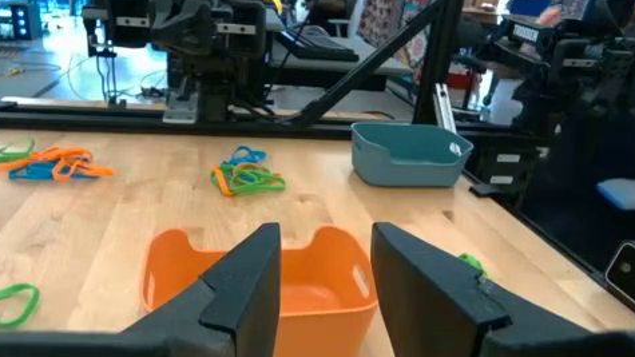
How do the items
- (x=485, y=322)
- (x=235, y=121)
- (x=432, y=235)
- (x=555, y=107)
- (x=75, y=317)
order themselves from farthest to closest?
(x=555, y=107) → (x=235, y=121) → (x=432, y=235) → (x=75, y=317) → (x=485, y=322)

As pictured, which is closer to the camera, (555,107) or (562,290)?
(562,290)

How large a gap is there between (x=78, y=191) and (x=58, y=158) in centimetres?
7.2

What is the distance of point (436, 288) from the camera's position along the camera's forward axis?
0.072 m

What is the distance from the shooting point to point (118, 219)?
428mm

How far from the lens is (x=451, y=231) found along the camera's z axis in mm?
491

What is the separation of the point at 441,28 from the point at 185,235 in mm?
559

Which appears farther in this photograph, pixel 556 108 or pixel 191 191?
pixel 556 108

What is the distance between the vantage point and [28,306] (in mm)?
298

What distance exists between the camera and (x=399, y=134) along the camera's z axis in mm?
656

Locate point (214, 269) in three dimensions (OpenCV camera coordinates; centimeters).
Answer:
(-1.9, 1.6, 7.7)

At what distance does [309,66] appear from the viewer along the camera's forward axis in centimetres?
102.9

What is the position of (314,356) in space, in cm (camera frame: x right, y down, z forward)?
(-0.2, 11.2, 27.5)

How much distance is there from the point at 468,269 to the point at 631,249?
1.344ft

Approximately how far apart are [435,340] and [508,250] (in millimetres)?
438

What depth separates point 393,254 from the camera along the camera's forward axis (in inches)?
3.55

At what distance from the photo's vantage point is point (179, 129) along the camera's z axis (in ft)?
2.212

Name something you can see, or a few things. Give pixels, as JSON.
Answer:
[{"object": "orange basket", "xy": [177, 284]}]
